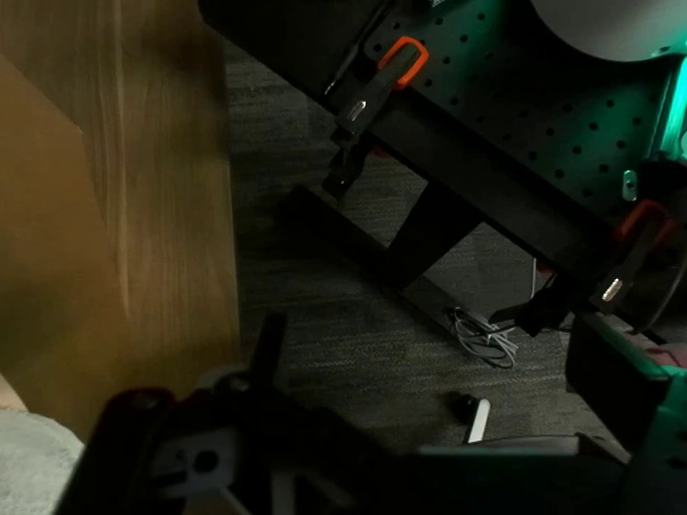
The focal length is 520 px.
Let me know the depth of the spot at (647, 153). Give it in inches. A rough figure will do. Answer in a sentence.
The spot at (647, 153) has a depth from the camera of 17 inches.
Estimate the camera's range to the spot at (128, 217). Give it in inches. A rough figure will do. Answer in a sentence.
Looking through the camera, the spot at (128, 217) is about 21 inches away.
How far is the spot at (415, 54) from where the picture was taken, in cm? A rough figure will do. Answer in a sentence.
In this image, the depth of the spot at (415, 54) is roughly 42 centimetres.
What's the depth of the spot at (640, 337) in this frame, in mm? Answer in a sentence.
In camera coordinates, the spot at (640, 337) has a depth of 417 millimetres.
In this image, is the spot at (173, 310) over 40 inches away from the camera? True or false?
false
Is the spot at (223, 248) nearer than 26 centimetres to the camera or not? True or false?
false
